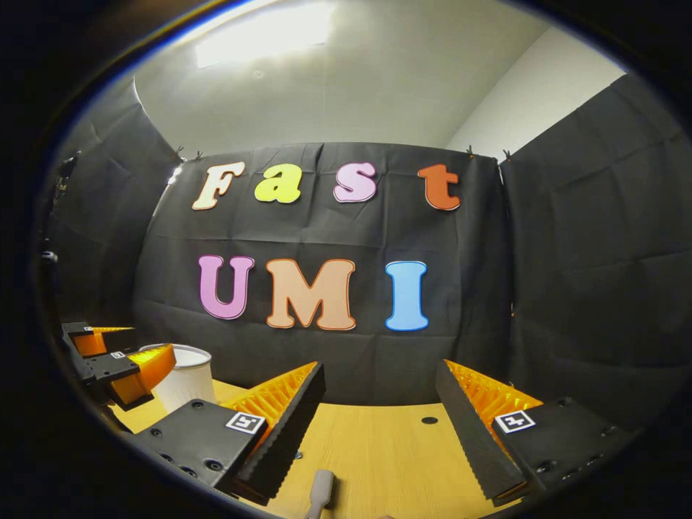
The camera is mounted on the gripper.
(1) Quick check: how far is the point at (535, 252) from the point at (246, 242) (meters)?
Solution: 1.180 m
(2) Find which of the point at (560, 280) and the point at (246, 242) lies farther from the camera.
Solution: the point at (246, 242)
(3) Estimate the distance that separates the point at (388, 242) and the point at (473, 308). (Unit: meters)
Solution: 0.434 m
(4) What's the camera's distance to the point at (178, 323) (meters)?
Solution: 0.873 m
